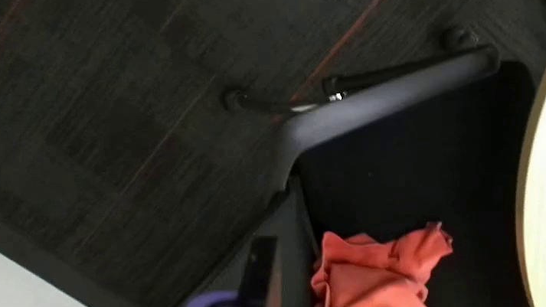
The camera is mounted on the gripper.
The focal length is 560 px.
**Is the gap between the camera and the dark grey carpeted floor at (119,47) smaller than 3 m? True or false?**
true

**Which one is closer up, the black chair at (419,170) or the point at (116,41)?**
the black chair at (419,170)

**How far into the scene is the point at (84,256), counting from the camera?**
1.46 m

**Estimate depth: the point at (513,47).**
1.21 m

